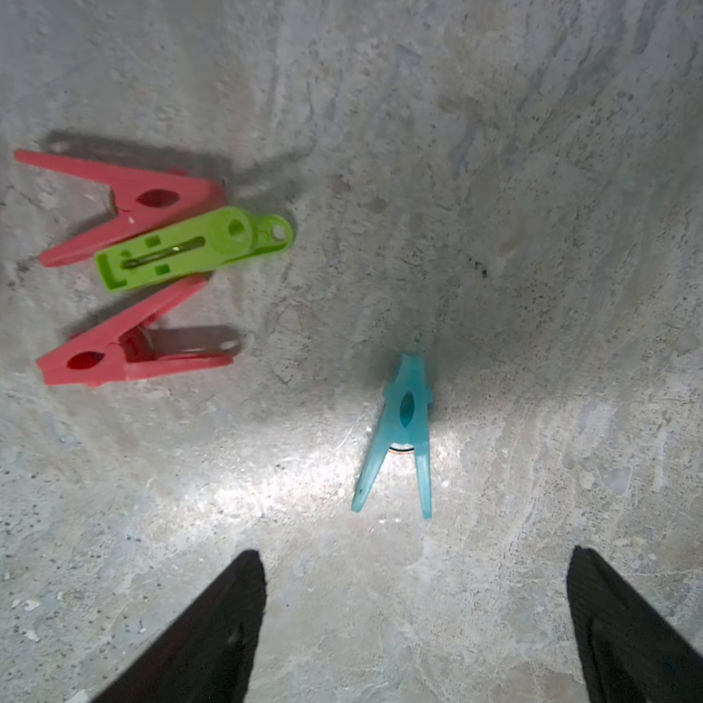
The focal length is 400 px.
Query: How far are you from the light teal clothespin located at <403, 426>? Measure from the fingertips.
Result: 0.049 metres
